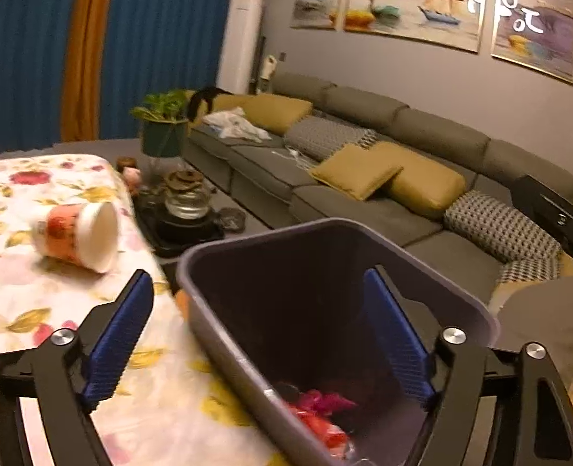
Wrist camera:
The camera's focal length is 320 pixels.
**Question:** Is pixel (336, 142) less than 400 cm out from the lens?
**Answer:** yes

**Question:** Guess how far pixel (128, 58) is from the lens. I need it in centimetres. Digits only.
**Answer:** 236

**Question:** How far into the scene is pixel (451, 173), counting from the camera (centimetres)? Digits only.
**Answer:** 158

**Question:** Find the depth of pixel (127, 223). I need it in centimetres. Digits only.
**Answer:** 36

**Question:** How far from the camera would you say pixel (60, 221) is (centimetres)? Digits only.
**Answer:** 24

